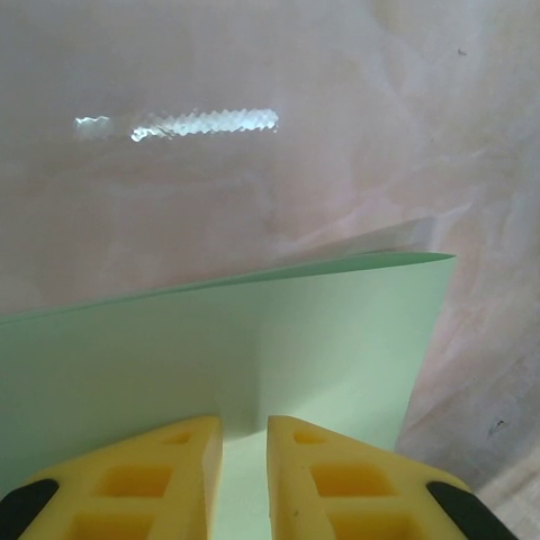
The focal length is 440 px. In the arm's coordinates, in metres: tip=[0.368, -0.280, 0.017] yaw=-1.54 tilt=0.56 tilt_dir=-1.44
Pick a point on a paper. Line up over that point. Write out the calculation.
Paper: pixel (318, 342)
Spot straight below the gripper: (235, 427)
Error right in the image ≈ 0.020 m
Error up in the image ≈ 0.015 m
Image right, in the arm's axes = (cos(yaw), sin(yaw)) = (cos(-1.54), sin(-1.54)) = (0.031, -1.000)
Image up, in the arm's axes = (-sin(yaw), cos(yaw)) = (1.000, 0.031)
Move = error right · image right + error up · image up = 0.020 · (0.031, -1.000) + 0.015 · (1.000, 0.031) = (0.016, -0.020) m
New position = tip + move = (0.368, -0.280) + (0.016, -0.020) = (0.384, -0.300) m
Length of the move = √(0.016² + (-0.020)²) = 0.026 m
Lined up already (within 0.02 m)? 0.026 ≥ 0.02, so no
